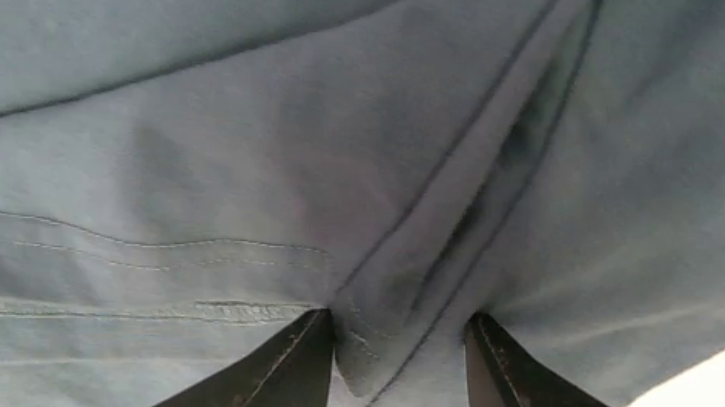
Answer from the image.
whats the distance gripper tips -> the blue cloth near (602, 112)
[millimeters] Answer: 70
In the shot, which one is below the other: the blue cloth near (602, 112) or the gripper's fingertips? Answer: the gripper's fingertips
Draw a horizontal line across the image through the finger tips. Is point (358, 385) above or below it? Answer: below
